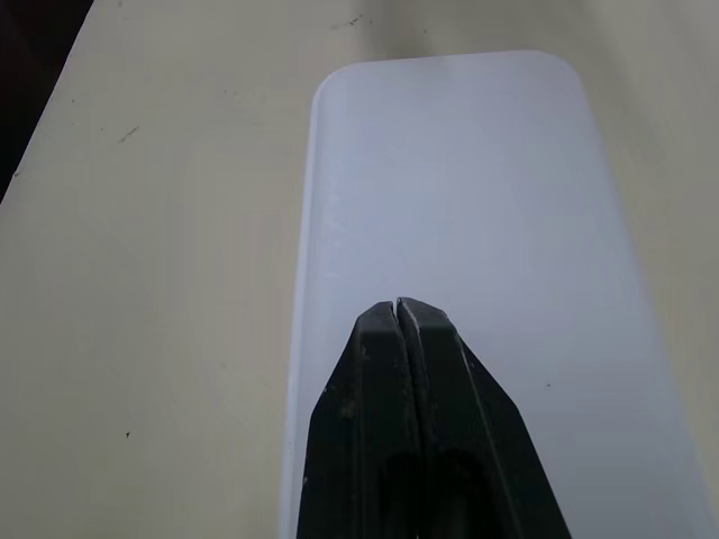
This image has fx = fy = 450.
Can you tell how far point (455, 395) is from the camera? Maybe 6.4 cm.
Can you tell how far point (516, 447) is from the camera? Maybe 6.1 cm.
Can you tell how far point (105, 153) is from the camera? Maybe 18.9 cm.
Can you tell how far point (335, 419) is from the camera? Maybe 6.3 cm.
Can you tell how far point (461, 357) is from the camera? Maybe 7.0 cm.
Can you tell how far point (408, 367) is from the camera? Maybe 6.9 cm.
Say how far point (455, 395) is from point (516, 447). 1.1 cm or so.
